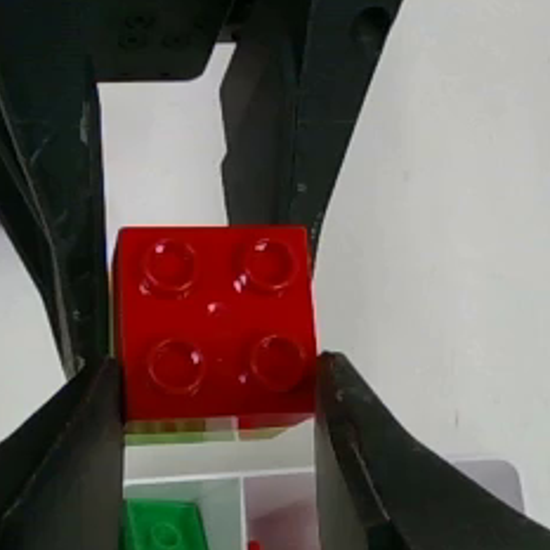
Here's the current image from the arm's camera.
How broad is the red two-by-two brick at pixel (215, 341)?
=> Somewhere near 0.032 meters.
